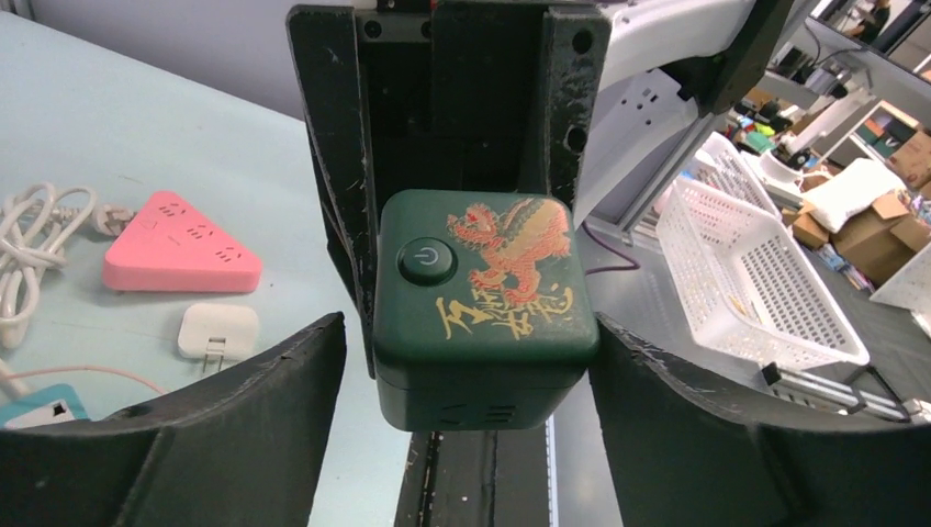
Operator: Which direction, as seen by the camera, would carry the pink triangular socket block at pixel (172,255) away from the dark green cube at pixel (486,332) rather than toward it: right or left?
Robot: Left
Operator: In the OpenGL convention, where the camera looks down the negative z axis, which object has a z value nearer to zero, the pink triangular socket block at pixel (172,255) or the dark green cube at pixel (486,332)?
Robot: The dark green cube
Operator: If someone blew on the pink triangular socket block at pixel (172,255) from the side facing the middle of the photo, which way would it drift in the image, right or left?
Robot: Left
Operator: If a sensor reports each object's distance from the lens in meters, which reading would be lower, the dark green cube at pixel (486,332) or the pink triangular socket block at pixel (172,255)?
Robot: The dark green cube
